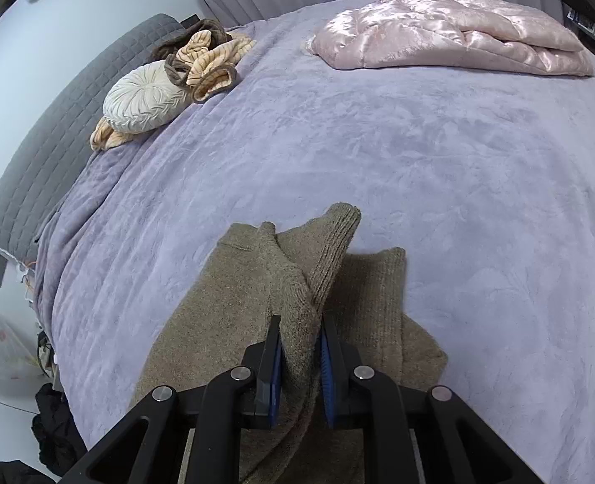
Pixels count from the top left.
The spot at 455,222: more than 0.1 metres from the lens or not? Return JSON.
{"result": true}
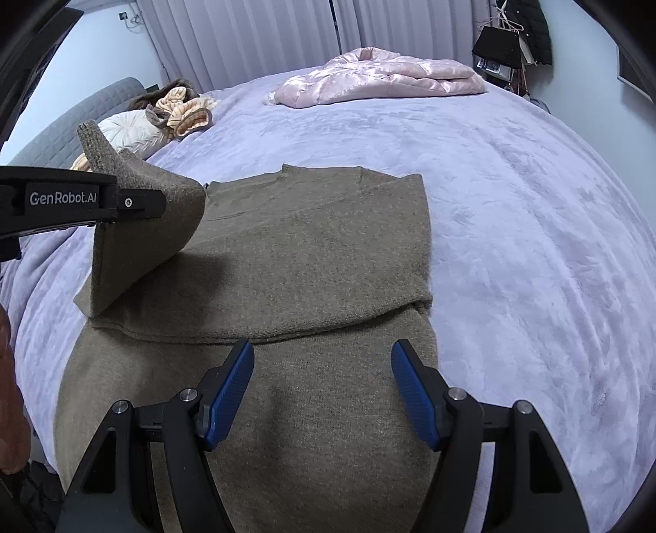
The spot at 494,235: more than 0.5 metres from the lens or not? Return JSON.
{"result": false}
